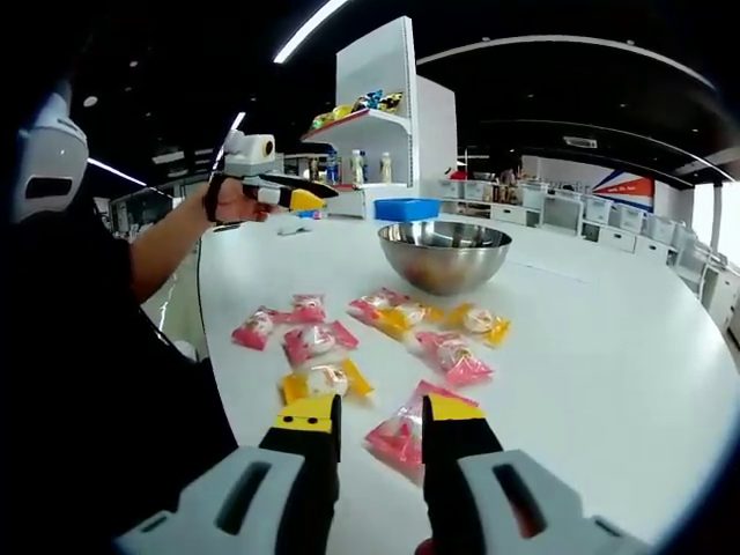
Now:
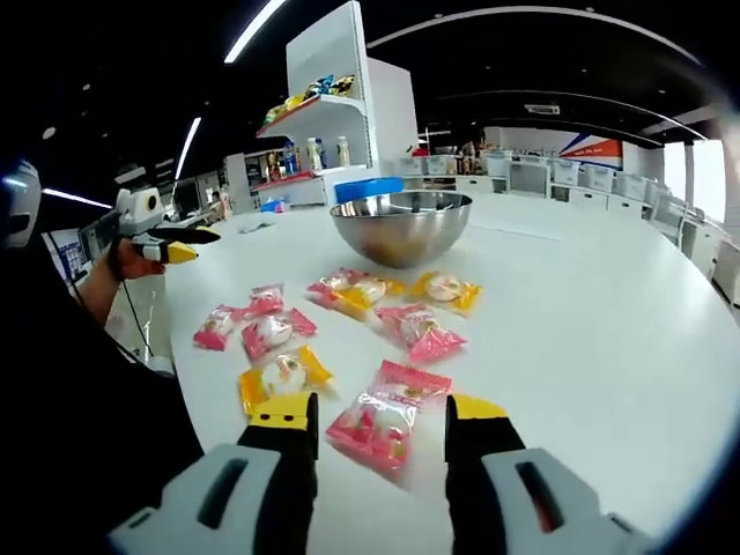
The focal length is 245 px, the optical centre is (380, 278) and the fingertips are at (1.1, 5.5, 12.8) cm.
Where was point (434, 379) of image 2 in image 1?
[464, 402]
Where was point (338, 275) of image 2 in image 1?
[380, 295]
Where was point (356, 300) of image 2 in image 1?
[397, 321]
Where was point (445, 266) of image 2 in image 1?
[480, 299]
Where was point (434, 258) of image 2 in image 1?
[470, 290]
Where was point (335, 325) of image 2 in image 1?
[376, 342]
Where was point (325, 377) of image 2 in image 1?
[367, 390]
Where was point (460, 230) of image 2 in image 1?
[497, 267]
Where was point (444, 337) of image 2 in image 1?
[475, 365]
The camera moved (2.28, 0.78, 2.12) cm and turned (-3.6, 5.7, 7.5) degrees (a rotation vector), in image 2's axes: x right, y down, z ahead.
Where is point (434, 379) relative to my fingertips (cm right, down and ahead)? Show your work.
Same point in image 1: (464, 402)
Lens distortion: too large to triangulate
Depth ≈ 15.3 cm
Right of the camera ≈ 3.6 cm
Down from the camera ≈ 6.9 cm
From the fingertips = (right, down, depth) - fingertips = (3.6, 6.9, 15.3) - (1.1, 5.5, 12.8) = (2.5, 1.4, 2.5) cm
Between the fingers? no
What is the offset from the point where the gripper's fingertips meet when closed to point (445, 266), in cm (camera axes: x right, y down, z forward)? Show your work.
Same point in image 1: (480, 299)
Lens distortion: small
With the camera's turn undone = (480, 299) rotated by (3.6, -5.7, -7.5) degrees = (453, 272)
Shift in x = 453 - 445 = 8 px, too small to triangulate
Depth ≈ 33.4 cm
Right of the camera ≈ 9.1 cm
Down from the camera ≈ -1.7 cm
From the fingertips = (right, down, depth) - fingertips = (9.1, -1.7, 33.4) - (1.1, 5.5, 12.8) = (8.0, -7.2, 20.6) cm
Between the fingers? no
